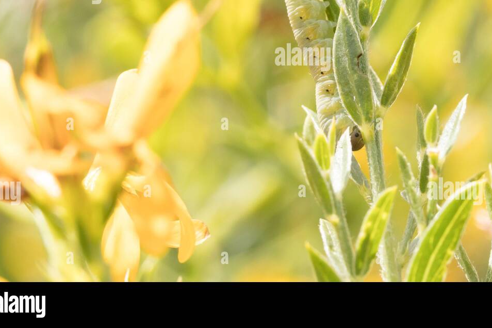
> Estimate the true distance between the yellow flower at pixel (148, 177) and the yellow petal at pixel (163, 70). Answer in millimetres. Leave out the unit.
9
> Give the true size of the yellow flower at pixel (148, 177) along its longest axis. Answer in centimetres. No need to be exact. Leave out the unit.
2
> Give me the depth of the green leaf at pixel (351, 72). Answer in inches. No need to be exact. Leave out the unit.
4
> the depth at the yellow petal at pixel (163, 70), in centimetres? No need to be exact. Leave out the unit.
9
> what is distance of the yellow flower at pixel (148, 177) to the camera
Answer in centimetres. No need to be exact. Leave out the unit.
9
